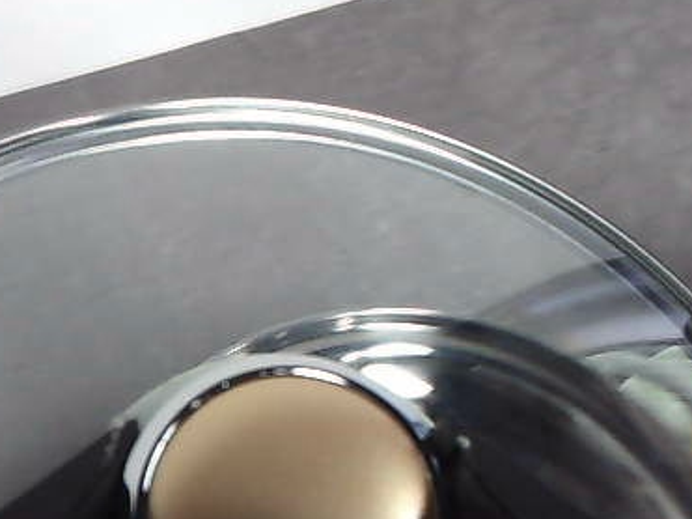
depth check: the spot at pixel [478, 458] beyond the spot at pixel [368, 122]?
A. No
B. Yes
A.
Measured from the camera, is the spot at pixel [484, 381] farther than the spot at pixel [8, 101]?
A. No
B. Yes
A.
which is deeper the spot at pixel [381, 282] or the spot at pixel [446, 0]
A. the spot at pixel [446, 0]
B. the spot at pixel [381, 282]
A.
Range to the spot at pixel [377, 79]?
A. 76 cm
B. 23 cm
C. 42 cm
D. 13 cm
A.
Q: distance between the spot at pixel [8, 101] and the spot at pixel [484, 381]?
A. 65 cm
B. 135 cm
A.
